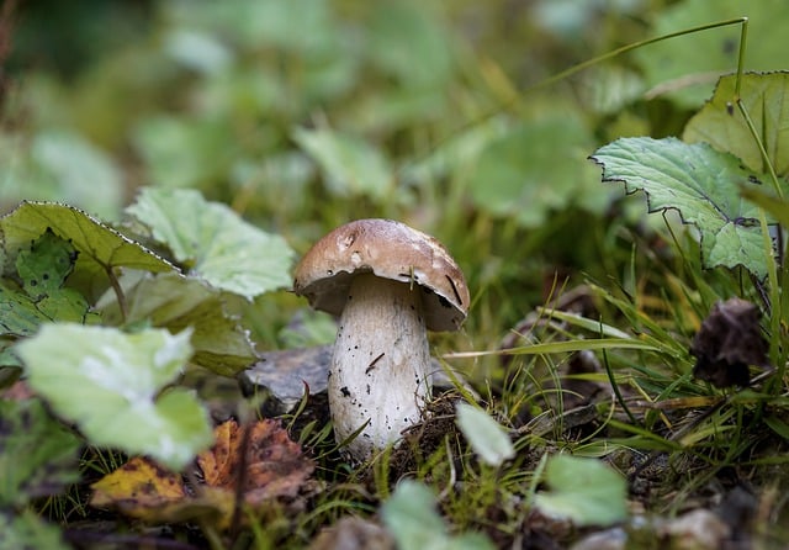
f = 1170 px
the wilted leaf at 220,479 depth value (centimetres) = 54.7
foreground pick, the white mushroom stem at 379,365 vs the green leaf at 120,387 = green leaf
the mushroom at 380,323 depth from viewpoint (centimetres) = 59.1
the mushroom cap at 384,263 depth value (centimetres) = 55.6
